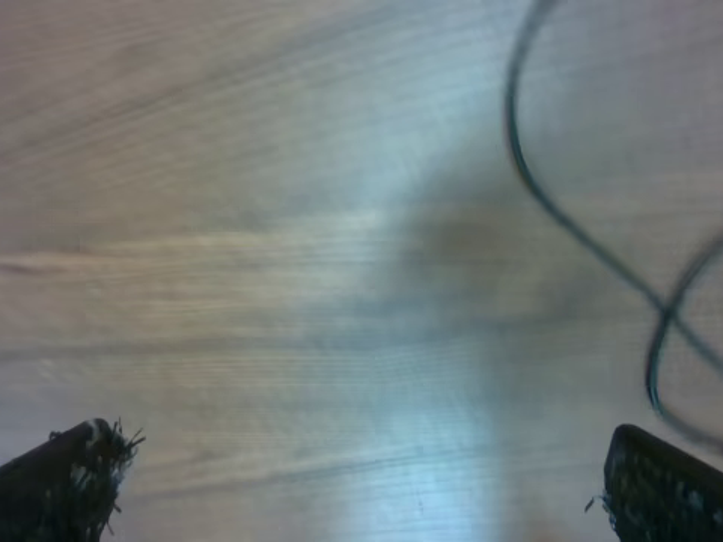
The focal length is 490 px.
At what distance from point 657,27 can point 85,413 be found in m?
0.46

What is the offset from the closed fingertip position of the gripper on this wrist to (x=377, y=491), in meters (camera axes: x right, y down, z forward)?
(0.010, 0.122, 0.252)

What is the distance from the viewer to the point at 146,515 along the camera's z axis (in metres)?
0.39

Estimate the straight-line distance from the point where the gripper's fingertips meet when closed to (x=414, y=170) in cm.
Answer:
22.1

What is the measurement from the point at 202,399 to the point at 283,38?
0.826 ft

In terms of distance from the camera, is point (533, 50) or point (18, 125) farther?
point (18, 125)

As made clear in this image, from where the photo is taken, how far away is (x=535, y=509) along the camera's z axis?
32.7cm

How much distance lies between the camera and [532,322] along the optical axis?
29.9 centimetres

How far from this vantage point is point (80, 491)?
8.1cm

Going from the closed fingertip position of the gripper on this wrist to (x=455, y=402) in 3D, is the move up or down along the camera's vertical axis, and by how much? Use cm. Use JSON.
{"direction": "down", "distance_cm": 5.2}

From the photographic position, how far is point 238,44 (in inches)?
11.66

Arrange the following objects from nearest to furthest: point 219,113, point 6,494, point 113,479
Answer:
point 6,494 < point 113,479 < point 219,113

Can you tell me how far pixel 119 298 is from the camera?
0.35m

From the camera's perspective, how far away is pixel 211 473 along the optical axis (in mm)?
371

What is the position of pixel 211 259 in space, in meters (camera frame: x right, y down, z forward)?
(-0.101, -0.008, 0.331)

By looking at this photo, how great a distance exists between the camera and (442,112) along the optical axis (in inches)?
11.13

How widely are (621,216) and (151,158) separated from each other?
0.29m

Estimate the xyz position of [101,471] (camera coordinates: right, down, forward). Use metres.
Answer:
(-0.046, 0.036, 0.087)

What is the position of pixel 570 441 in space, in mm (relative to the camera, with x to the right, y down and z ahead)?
(135, 110, 312)

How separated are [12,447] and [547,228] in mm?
447

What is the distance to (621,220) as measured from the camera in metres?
0.28

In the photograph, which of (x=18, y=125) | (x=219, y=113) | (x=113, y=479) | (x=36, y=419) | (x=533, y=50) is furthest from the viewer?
(x=36, y=419)

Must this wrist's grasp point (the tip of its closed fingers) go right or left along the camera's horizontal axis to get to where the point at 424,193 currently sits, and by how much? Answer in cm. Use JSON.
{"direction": "right", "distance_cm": 3.6}

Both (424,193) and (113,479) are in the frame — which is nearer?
(113,479)

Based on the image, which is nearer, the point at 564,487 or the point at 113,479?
the point at 113,479

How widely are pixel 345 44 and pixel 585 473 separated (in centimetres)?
30.8

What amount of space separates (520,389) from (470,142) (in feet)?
0.52
